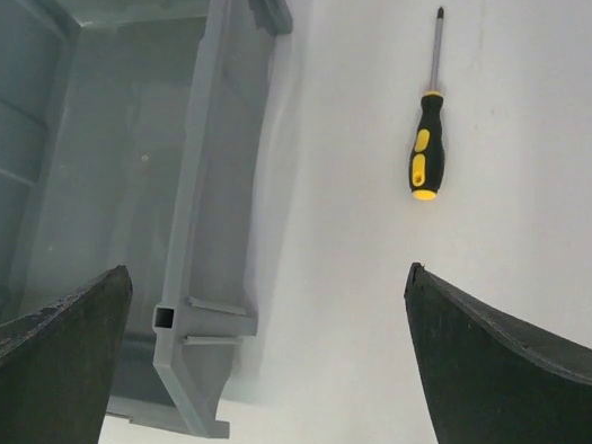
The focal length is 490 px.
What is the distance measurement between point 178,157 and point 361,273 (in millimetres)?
228

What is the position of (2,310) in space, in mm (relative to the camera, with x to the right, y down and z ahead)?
(-311, 94, 496)

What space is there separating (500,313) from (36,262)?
530mm

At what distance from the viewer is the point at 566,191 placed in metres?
0.424

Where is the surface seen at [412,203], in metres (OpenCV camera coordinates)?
(0.105, -0.017, 0.450)

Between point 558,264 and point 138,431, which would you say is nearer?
point 558,264

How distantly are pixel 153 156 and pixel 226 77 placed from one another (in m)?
0.181

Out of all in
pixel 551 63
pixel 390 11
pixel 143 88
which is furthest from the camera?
pixel 143 88

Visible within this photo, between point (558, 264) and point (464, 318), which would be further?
point (558, 264)

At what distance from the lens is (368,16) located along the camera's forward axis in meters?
0.505

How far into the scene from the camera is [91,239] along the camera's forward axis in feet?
1.684

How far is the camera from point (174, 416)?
1.187ft

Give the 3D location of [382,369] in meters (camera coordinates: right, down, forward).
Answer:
(0.074, 0.127, 0.422)

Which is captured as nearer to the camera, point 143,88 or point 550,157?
point 550,157

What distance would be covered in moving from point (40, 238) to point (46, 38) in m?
0.229

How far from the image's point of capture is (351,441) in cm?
41.4

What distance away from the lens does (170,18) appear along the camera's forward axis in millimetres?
556

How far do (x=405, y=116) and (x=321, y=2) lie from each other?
0.162 m

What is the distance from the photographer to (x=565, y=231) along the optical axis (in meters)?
0.417

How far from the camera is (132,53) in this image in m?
0.558

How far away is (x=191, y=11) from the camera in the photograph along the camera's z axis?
546 mm

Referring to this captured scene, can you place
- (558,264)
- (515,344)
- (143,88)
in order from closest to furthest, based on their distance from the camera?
(515,344), (558,264), (143,88)

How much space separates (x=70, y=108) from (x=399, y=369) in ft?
1.516
